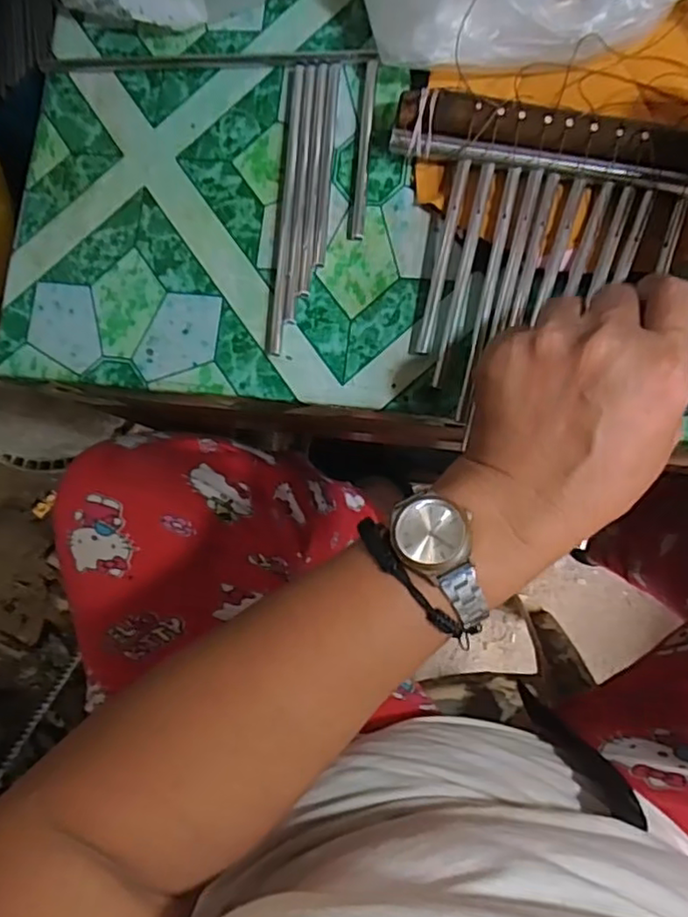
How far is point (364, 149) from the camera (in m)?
0.331
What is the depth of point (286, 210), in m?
0.331
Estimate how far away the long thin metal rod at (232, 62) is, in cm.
35.2
